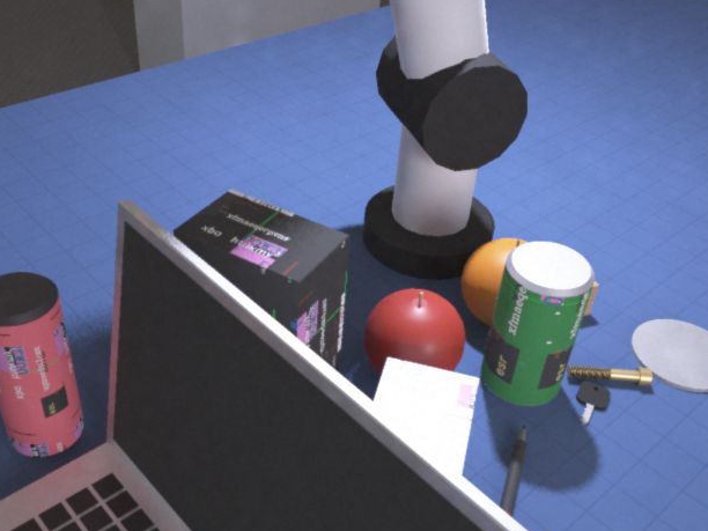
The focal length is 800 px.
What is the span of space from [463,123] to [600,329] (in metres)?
0.23

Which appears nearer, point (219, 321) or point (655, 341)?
point (219, 321)

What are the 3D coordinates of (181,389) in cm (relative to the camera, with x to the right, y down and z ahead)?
(-10.3, 7.4, 47.8)

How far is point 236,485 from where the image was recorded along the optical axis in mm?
458

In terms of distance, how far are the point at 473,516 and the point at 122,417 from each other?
0.993ft

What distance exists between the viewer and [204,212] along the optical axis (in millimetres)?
538

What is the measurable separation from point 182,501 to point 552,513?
0.26 meters

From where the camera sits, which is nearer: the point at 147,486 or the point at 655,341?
the point at 147,486

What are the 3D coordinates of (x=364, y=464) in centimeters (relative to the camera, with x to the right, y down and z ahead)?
(0.5, 9.2, 36.9)

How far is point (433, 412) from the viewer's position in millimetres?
530

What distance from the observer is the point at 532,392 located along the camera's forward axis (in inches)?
25.04

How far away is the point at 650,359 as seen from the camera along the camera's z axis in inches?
27.58

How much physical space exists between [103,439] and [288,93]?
2.000ft

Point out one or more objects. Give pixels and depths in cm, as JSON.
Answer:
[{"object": "can", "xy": [29, 362], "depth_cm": 51.7}, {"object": "coaster", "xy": [684, 355], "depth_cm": 70.7}, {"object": "pen", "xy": [514, 473], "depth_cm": 58.4}]

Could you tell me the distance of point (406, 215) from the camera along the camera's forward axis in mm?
770

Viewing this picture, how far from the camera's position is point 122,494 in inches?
21.28

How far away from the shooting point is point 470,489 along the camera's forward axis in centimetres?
33.1
